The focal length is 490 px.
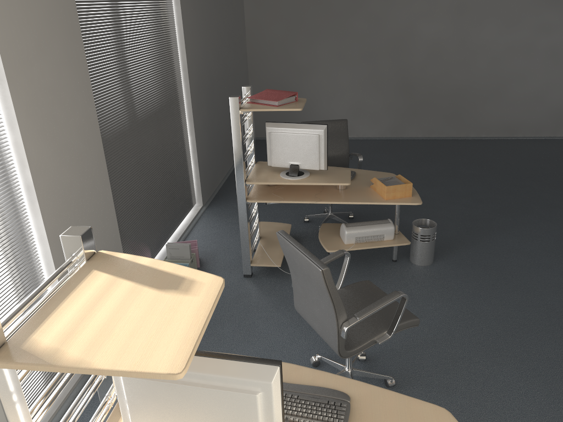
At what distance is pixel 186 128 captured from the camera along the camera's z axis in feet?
17.3

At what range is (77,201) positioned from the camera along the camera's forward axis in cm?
306

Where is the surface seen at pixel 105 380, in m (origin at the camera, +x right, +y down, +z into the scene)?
(-0.63, 0.61, 1.76)

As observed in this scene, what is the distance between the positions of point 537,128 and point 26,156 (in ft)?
25.1

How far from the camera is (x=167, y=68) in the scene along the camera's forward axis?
185 inches

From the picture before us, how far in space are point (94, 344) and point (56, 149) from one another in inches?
78.0

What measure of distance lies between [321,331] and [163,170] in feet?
8.55

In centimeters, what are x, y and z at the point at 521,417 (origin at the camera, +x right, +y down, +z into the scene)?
(136, 117, 276)

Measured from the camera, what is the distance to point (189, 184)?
5.41 metres

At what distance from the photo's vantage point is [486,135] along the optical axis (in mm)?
7973

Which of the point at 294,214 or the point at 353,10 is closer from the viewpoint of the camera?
the point at 294,214

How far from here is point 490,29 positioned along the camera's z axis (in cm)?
734

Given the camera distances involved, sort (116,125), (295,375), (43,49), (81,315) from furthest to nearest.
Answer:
(116,125) > (43,49) > (295,375) > (81,315)

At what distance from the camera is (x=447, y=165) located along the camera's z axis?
6.82 meters

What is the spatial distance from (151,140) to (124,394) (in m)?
3.21

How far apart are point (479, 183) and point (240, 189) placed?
3.57m

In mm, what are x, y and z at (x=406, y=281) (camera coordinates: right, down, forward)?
(1049, 595, 4108)

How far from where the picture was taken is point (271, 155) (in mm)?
4024

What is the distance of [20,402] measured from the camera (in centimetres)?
126

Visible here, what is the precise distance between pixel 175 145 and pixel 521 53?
5.61 metres

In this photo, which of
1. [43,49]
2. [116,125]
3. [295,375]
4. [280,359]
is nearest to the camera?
[295,375]

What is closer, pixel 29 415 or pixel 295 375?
pixel 29 415

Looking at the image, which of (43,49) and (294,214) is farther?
(294,214)
